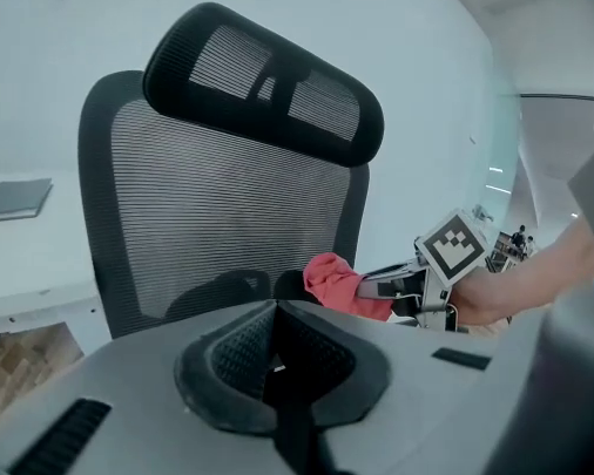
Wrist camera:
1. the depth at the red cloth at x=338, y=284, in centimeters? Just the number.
26.9
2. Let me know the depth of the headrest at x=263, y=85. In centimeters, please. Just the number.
18.1
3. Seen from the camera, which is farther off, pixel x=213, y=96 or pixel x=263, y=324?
pixel x=213, y=96
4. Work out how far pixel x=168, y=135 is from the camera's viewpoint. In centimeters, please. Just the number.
16.3
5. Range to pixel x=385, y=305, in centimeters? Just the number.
25.7
